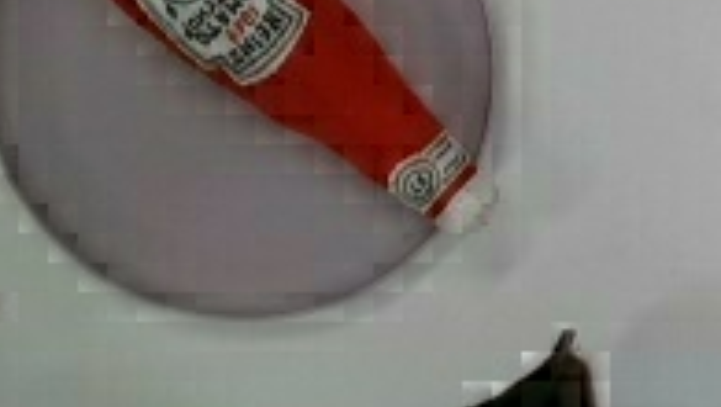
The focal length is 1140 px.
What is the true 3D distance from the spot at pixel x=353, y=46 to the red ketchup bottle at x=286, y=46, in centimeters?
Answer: 2.8 centimeters
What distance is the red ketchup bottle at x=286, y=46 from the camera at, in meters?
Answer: 0.484 meters
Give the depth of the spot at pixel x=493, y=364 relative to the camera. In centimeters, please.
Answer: 53.8 centimeters
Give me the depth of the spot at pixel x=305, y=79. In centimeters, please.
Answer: 48.5 centimeters
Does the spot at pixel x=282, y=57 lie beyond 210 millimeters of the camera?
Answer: yes
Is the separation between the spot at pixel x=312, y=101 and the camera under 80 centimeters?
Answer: yes
